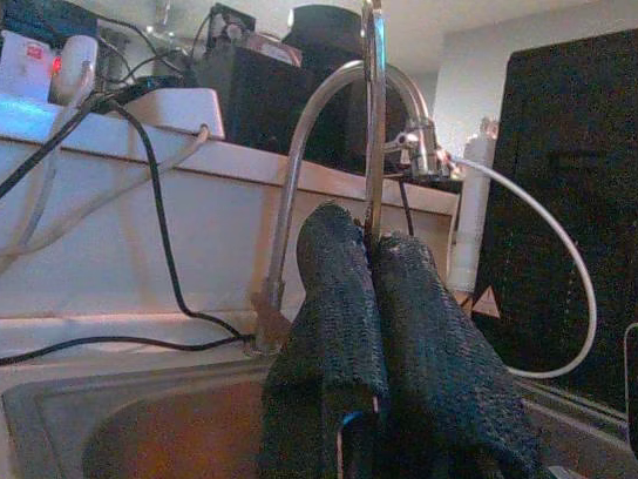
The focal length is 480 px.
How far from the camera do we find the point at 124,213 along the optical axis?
1.601 ft

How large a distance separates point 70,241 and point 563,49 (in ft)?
2.13

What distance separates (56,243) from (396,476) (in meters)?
0.47

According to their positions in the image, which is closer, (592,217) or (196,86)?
(196,86)

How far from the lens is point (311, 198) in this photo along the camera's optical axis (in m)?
0.65

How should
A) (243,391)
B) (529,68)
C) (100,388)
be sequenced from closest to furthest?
(100,388) < (243,391) < (529,68)

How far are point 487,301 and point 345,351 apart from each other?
68.4 centimetres

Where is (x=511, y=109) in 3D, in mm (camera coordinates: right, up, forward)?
(283, 189, 687)

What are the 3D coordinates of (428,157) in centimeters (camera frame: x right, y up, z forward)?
(9.7, 7.2, 42.0)

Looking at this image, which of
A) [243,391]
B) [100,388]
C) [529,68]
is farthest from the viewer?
[529,68]

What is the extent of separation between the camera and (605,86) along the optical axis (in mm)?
585

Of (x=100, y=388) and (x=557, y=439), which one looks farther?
(x=557, y=439)

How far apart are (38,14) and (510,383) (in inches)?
21.25

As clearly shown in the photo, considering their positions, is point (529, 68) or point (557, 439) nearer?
point (557, 439)

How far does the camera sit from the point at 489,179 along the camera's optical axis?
721 millimetres

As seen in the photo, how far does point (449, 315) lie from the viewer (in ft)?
0.23

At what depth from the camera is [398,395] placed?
0.199 ft

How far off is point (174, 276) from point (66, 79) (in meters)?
0.21

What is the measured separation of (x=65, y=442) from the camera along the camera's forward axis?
1.115 ft

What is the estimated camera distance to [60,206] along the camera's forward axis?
0.45m

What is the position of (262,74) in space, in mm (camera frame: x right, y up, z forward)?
(-82, 234, 676)

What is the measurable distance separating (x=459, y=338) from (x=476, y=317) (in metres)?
0.68

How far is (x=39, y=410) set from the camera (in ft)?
1.21
